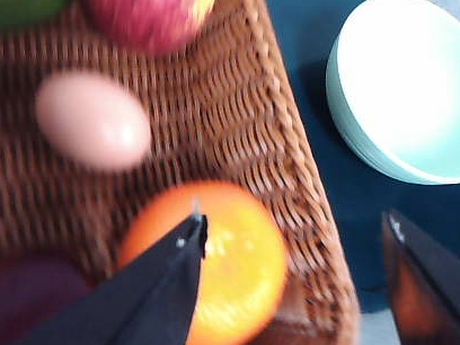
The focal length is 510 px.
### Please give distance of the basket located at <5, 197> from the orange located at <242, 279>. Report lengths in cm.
12.5 cm

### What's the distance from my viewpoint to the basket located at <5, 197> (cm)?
25.2 cm

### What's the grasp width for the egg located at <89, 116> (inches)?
2.3 in

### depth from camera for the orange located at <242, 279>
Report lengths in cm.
22.8 cm

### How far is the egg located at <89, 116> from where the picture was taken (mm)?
247 mm

